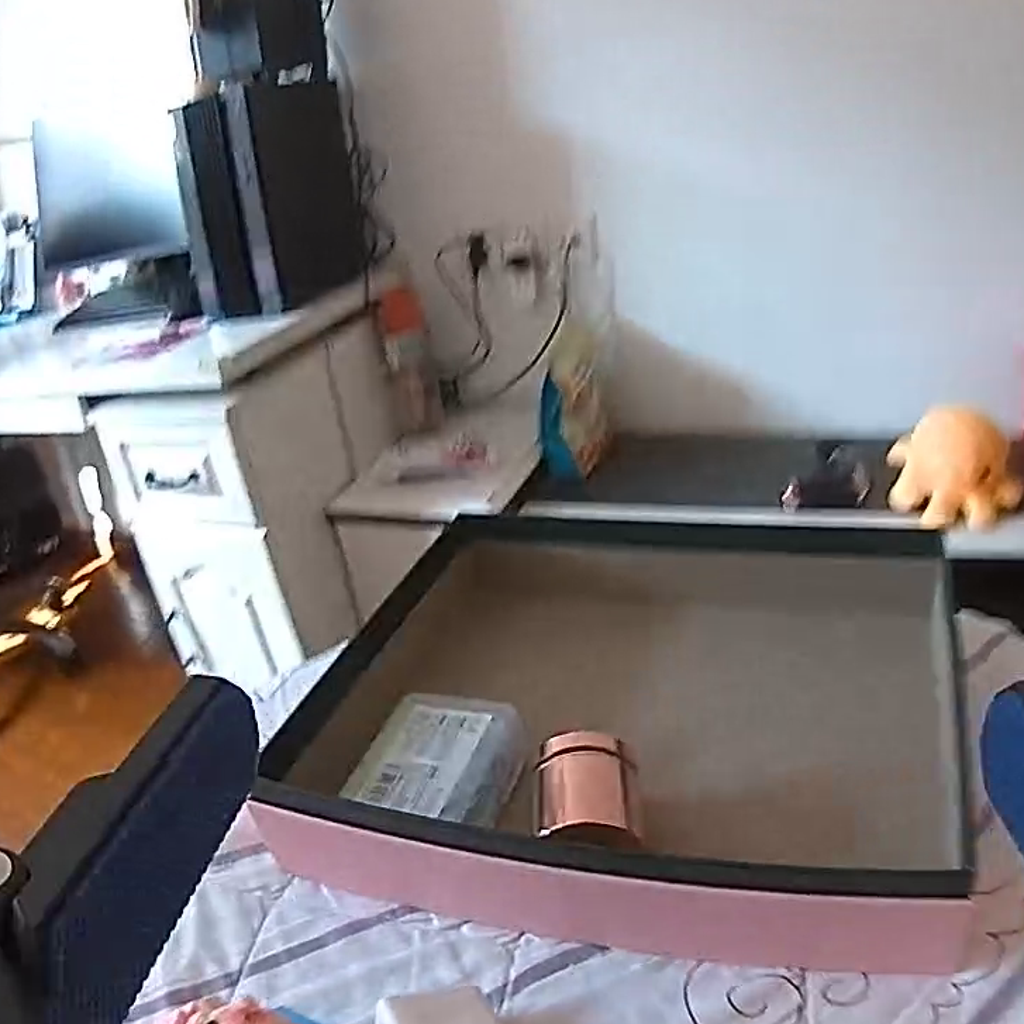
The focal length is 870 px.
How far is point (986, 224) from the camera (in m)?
1.286
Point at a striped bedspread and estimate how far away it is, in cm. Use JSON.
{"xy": [912, 1013], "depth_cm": 23.7}
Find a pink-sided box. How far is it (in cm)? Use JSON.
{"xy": [631, 892], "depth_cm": 27.0}
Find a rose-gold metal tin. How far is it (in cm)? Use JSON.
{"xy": [589, 783], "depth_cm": 31.4}
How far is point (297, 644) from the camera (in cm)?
125.7
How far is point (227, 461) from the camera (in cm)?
113.8
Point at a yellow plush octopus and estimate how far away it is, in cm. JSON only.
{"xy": [961, 461], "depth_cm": 113.7}
